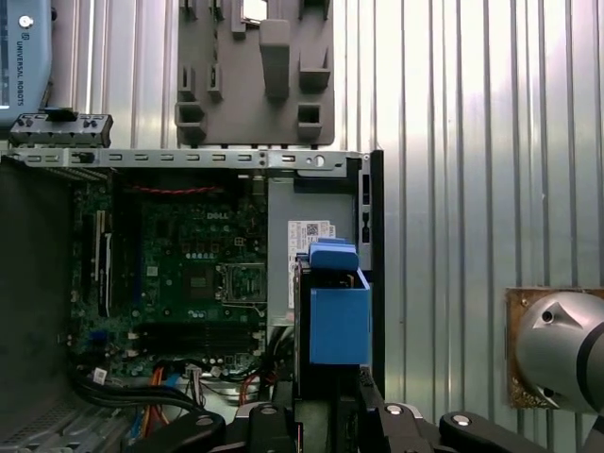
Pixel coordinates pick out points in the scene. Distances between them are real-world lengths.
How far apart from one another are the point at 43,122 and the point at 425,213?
0.44 meters

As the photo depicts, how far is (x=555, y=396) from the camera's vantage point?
17.65 inches

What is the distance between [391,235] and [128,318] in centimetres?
34.9

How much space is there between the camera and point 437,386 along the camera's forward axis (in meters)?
0.49

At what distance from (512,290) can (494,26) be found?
0.36 meters

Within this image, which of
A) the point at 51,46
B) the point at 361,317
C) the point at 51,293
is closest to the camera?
the point at 361,317

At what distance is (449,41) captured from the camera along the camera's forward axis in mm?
512

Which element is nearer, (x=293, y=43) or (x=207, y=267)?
(x=207, y=267)

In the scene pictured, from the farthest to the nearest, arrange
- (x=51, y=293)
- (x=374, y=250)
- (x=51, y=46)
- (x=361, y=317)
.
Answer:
1. (x=51, y=46)
2. (x=51, y=293)
3. (x=374, y=250)
4. (x=361, y=317)

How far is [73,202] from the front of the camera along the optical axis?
463 millimetres

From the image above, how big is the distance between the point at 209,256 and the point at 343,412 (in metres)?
0.36

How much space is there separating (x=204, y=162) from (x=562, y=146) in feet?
1.59

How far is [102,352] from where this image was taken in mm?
453

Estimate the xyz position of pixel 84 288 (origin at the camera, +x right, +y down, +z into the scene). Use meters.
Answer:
(-0.267, 0.071, 0.454)

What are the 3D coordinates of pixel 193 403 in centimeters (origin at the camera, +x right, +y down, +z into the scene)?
(-11.7, 18.7, 40.1)

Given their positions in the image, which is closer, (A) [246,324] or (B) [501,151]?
(A) [246,324]

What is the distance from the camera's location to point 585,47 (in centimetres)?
51.8

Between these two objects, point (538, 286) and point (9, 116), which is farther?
point (538, 286)

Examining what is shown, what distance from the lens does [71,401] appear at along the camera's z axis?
0.43 metres

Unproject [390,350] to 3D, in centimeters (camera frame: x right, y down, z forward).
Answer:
(11.6, 15.7, 48.8)

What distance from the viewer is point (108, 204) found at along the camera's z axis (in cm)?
46.5

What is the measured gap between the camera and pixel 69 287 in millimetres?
455

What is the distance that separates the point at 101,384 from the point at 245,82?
39.4 centimetres
